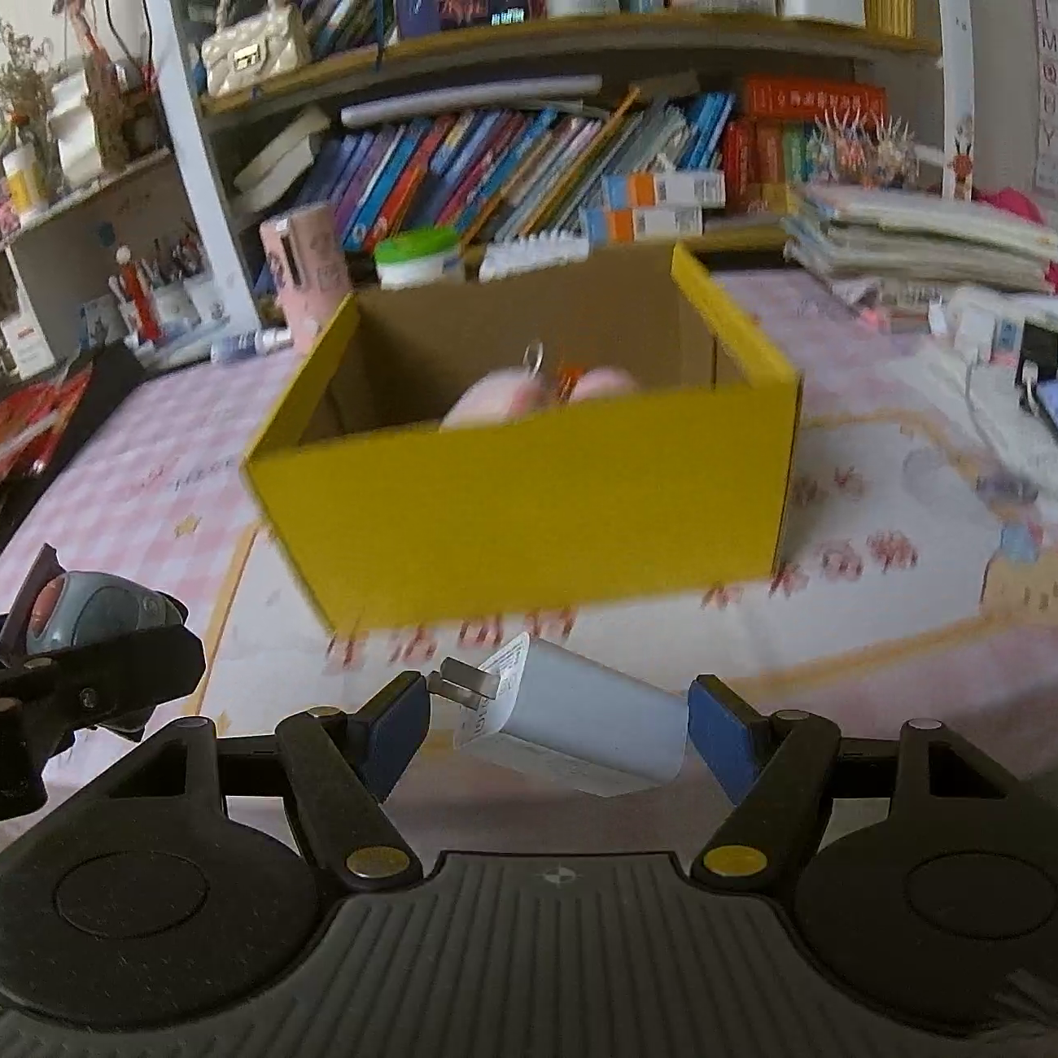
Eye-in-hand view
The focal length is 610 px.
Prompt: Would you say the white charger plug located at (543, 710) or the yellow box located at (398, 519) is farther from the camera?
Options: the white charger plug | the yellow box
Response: the yellow box

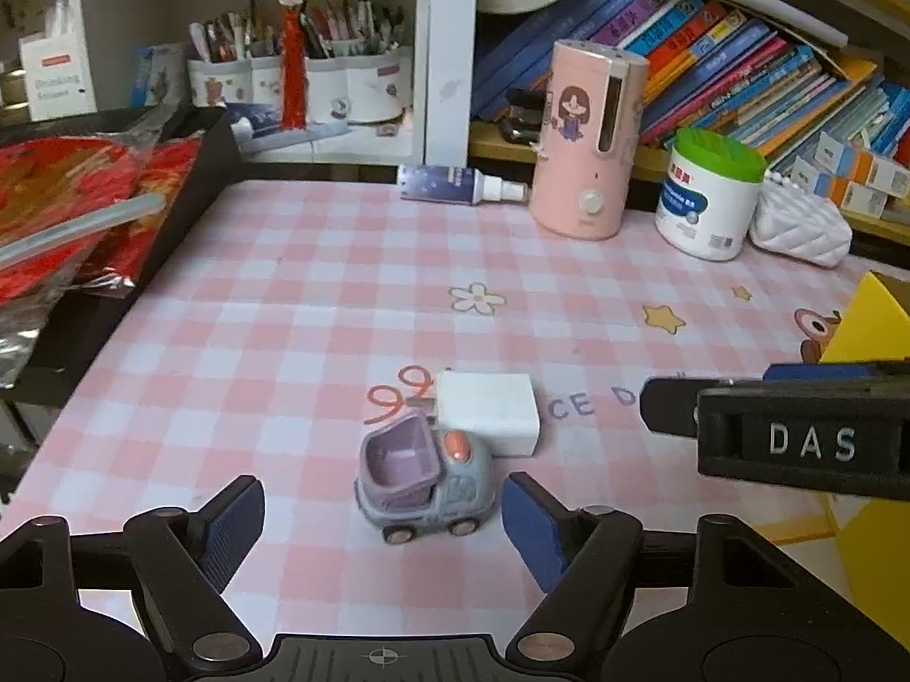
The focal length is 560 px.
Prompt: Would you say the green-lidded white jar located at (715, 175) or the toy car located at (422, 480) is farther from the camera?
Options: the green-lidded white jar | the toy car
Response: the green-lidded white jar

